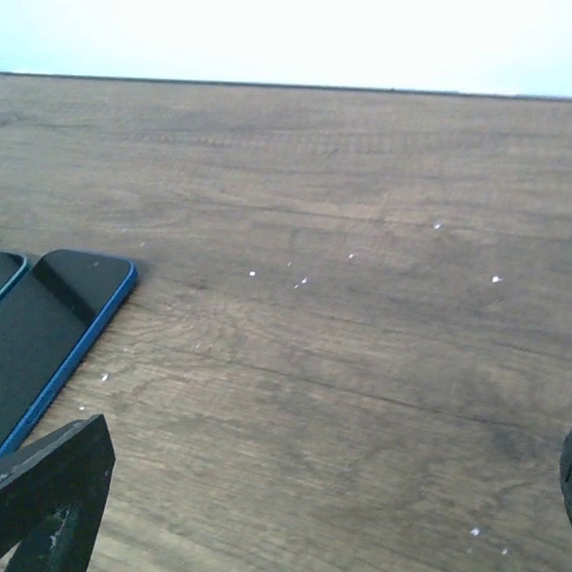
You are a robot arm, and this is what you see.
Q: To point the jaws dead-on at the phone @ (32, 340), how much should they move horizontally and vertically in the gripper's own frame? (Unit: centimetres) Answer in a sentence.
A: The in-plane displacement from the gripper axis to the phone @ (32, 340) amounts to 17 centimetres to the left and 6 centimetres down.
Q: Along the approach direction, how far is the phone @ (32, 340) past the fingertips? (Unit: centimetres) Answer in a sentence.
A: The gripper's remaining advance to be level with the phone @ (32, 340) is 14 centimetres.
